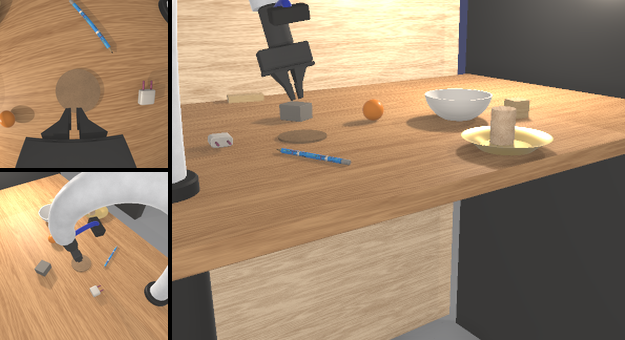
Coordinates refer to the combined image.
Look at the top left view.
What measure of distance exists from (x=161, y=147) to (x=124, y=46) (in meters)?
0.291

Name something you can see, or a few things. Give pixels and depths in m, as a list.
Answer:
- coaster [77, 90]: 0.197 m
- pen [91, 25]: 0.177 m
- charger [146, 95]: 0.177 m
- ball [6, 118]: 0.182 m

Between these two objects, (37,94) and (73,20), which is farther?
(37,94)

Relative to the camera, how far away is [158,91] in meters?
0.193

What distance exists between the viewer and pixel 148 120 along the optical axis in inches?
7.95

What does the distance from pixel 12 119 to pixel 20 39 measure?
0.184m

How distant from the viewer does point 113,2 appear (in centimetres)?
17.5

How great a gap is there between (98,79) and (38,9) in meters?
0.206

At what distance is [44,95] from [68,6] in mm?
195

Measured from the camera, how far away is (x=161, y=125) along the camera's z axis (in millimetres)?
202

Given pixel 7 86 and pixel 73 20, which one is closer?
pixel 73 20

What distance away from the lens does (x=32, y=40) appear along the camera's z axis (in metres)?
0.193

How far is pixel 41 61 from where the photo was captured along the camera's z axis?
19.8cm

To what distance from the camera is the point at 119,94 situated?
0.650 ft

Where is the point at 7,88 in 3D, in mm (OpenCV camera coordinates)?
(-184, 11, 209)

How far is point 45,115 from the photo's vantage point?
0.694 ft

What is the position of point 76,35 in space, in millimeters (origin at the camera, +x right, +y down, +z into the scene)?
(-13, -92, 188)
